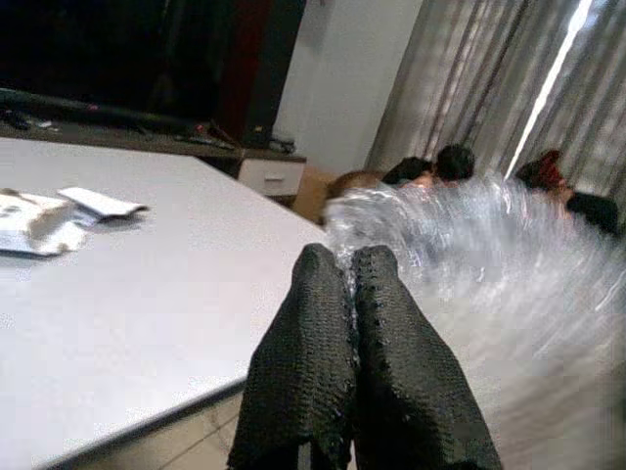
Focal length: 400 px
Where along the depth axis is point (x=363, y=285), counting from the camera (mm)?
Estimated at 78 mm.
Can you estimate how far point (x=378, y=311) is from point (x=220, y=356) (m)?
It comes to 0.29 m.
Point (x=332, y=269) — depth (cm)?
Around 8 cm.
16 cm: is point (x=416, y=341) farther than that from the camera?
no
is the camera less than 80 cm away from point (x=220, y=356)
yes
